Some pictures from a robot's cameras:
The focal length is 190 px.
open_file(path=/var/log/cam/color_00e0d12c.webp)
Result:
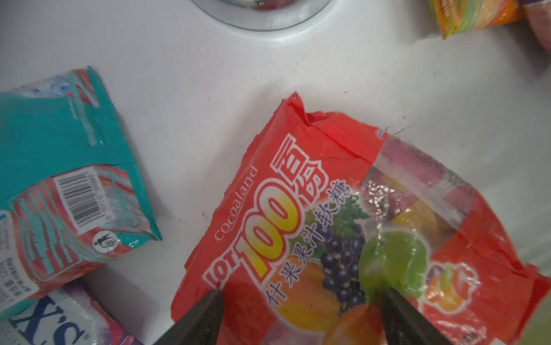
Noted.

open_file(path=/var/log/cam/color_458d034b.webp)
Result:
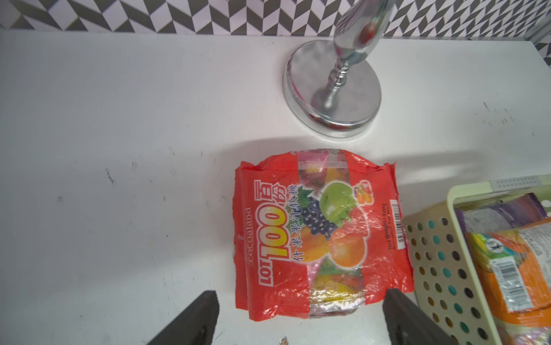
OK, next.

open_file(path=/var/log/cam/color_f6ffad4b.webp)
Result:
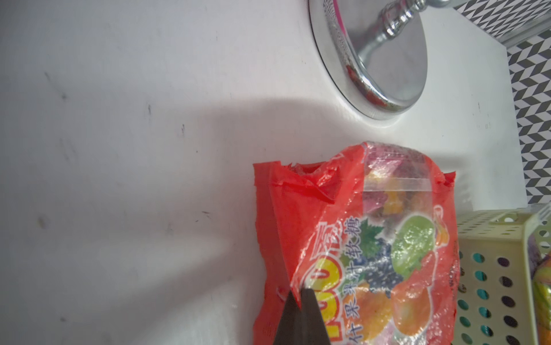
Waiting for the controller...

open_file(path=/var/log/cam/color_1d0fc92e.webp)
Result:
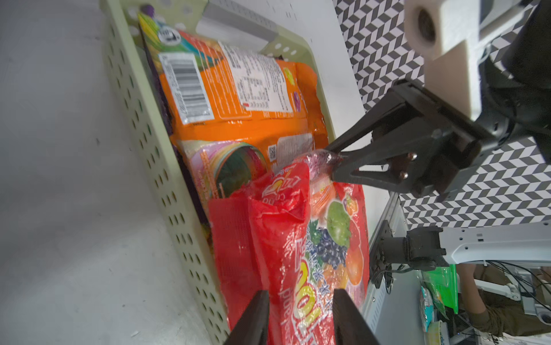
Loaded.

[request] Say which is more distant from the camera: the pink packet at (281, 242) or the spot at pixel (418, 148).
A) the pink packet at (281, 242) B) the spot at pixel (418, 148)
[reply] B
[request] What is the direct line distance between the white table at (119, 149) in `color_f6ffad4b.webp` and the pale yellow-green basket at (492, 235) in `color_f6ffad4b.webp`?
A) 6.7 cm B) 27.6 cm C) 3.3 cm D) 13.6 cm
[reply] B
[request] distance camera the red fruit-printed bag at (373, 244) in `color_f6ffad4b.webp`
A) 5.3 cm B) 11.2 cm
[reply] B
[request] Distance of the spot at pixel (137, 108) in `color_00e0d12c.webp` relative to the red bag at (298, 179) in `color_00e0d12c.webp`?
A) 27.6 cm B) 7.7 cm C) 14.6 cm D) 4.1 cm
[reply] C
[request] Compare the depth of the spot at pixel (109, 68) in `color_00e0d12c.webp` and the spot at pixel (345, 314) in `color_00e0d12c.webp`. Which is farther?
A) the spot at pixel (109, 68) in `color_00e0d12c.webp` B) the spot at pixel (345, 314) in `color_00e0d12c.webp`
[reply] A
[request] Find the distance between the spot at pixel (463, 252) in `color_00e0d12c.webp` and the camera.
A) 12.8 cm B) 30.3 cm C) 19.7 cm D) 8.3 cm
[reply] D
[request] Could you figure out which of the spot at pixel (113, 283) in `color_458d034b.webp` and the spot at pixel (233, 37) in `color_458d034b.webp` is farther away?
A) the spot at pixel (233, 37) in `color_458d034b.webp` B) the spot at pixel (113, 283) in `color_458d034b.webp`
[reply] A
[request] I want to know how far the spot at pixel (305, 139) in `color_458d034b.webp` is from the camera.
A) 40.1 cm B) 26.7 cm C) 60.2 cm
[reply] B
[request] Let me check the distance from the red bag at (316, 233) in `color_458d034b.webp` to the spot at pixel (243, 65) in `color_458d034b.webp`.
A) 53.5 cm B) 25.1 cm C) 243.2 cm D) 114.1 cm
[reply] B
